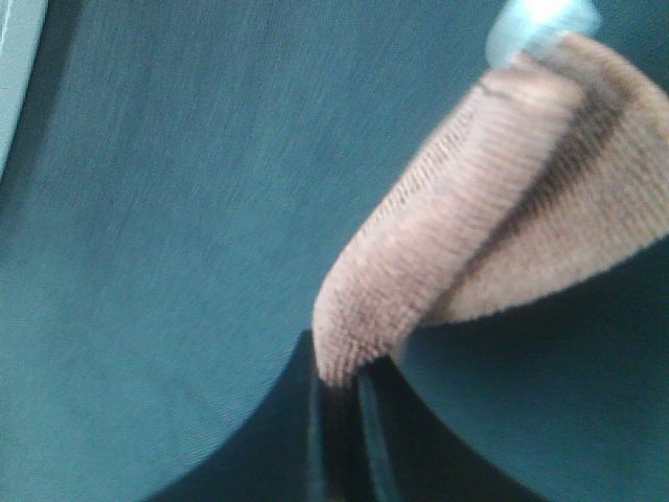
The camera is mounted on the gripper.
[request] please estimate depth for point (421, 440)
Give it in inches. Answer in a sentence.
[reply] It's 2.9 in away.
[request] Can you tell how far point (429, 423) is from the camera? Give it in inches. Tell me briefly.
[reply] 3.1 in.
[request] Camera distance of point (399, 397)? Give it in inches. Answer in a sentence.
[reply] It's roughly 3.4 in from the lens.
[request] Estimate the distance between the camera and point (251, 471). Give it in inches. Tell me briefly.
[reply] Estimated at 2.6 in.
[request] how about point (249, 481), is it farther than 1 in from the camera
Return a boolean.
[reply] true
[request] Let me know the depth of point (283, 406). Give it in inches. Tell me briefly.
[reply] 3.3 in.
